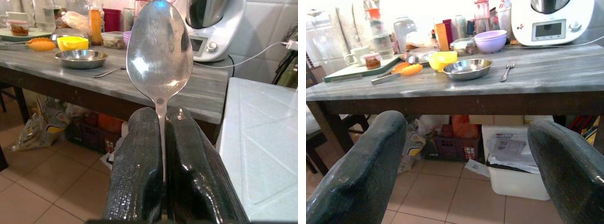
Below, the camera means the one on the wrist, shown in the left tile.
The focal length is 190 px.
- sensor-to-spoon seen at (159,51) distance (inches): 4.6
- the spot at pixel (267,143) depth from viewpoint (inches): 11.9
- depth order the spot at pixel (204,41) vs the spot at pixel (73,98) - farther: spot at pixel (204,41)
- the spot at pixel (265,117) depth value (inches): 15.3
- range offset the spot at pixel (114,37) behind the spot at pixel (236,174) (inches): 24.8
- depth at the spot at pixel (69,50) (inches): 25.1
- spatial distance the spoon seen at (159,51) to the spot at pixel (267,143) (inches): 10.8
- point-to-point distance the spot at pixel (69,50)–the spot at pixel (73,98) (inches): 7.2
